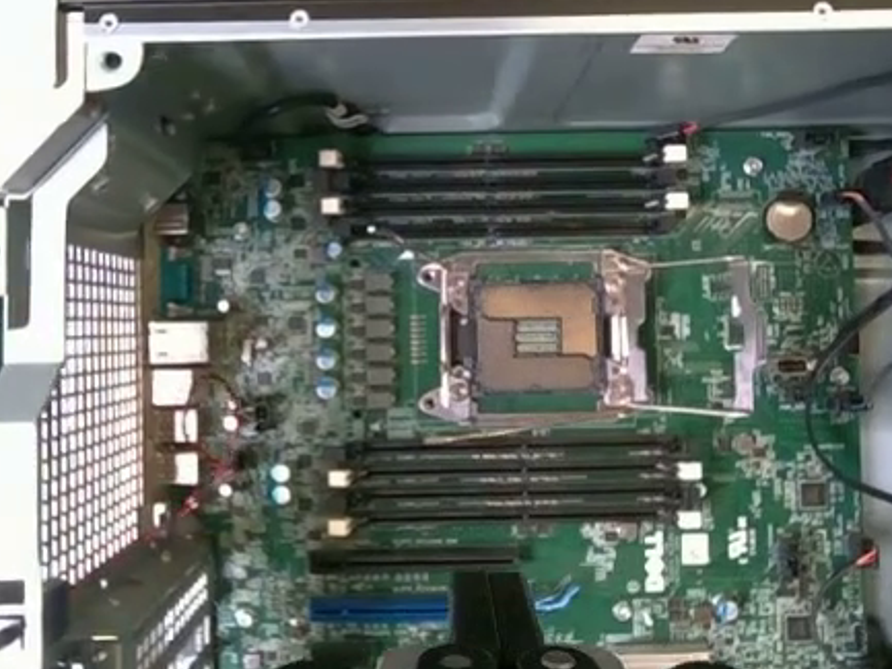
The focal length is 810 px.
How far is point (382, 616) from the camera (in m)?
0.348
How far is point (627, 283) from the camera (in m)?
0.354
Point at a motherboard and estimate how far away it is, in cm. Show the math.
Location: (443, 353)
Opposite edges: (157, 420), (802, 420)
Apparent size = 802 - 157 = 645 px
Actual size ≈ 28.2 cm
Distance from the camera = focal length · actual size / apparent size = 810 · 28.2 / 645 = 35.4 cm
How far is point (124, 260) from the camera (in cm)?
31.4
